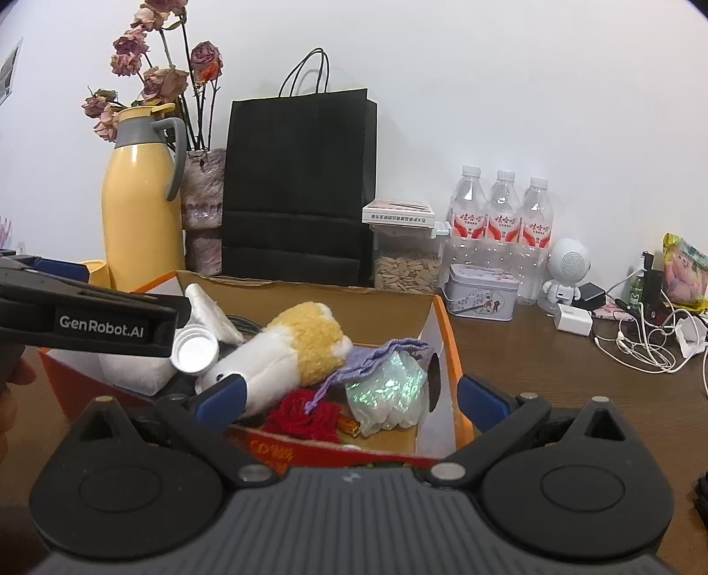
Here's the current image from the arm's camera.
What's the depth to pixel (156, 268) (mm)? 442
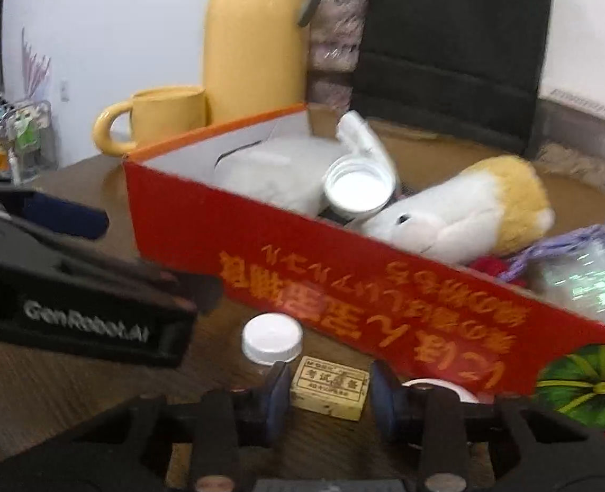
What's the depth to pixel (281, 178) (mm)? 236
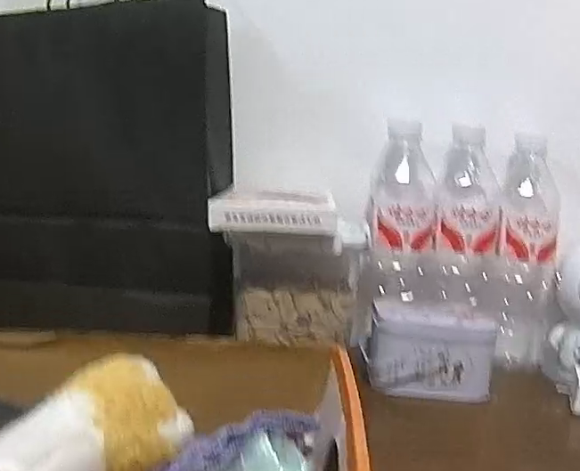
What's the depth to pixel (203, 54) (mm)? 539
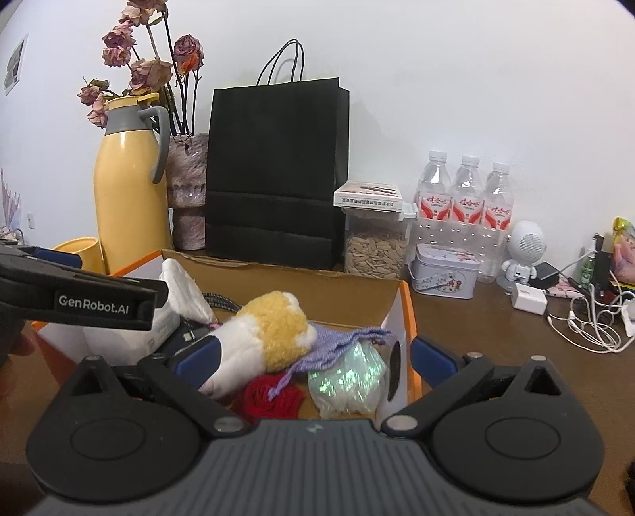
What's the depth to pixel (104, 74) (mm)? 613
